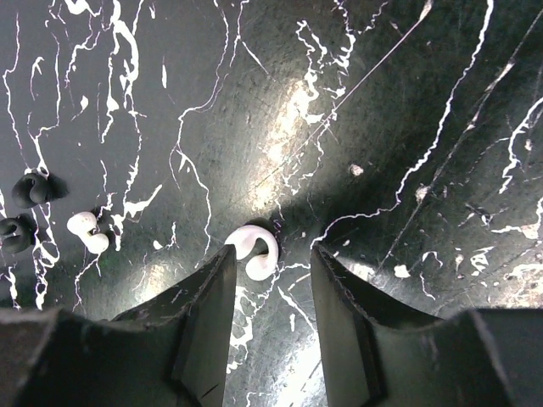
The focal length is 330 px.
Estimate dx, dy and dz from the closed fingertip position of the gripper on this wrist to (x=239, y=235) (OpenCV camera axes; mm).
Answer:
(-15, -6, 13)

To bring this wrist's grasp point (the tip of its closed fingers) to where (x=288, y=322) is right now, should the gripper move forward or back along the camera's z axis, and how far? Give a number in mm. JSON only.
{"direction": "forward", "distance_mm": 28}

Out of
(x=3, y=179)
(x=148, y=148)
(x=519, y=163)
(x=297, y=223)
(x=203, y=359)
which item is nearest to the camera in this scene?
(x=203, y=359)

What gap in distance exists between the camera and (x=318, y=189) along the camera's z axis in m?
0.147

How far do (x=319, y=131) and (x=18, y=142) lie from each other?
0.205 m

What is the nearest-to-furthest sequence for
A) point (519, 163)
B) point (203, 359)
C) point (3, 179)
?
point (203, 359) → point (519, 163) → point (3, 179)

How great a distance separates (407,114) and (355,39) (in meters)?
0.034

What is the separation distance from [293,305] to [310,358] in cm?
3.3

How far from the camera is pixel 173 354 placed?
0.062 meters

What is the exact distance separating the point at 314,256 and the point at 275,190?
38mm

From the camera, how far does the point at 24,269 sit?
266 millimetres

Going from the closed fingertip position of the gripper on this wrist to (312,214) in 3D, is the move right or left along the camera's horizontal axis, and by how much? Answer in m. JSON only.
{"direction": "right", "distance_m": 0.019}

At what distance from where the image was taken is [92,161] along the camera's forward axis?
197 mm

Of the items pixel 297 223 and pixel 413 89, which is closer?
pixel 413 89

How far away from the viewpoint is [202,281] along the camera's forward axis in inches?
3.95

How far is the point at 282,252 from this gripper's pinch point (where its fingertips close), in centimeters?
1.7

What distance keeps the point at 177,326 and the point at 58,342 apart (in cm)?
3.1

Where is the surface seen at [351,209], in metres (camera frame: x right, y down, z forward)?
(0.033, 0.001, 0.144)

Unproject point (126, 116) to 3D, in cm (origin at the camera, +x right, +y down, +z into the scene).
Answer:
(-7.9, -4.8, 17.6)

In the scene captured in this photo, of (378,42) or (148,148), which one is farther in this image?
(148,148)

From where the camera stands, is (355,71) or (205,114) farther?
(205,114)

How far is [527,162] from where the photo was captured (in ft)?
0.375

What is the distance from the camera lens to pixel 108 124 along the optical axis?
7.21 inches

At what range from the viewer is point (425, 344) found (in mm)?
42

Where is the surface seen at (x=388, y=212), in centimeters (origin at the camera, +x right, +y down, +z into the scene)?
(4.7, 0.2, 13.9)

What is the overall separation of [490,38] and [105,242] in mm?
220

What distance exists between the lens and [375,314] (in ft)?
0.237
